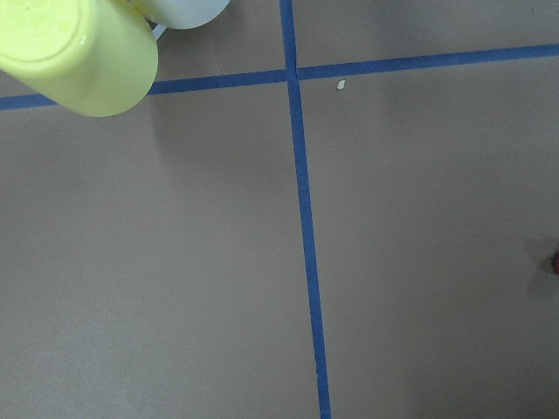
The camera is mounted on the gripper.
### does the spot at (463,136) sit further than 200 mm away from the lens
yes

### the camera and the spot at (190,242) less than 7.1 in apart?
no

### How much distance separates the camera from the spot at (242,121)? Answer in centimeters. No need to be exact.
34 cm

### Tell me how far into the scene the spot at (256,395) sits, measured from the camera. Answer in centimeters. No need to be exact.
37 cm

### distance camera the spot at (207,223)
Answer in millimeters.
347 mm

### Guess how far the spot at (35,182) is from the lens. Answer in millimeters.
336 mm

